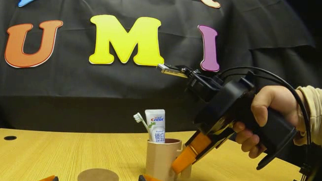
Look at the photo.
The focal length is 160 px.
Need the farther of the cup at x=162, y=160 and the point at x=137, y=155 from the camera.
The point at x=137, y=155.

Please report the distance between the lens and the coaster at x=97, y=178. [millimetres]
262 mm.

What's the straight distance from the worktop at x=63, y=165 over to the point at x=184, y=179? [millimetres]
301 mm.

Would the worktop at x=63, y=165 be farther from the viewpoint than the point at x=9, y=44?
No.

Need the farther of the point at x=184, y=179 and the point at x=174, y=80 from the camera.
The point at x=174, y=80.

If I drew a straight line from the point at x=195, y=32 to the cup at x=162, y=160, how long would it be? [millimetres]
799 mm.

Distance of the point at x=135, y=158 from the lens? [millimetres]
405 mm.

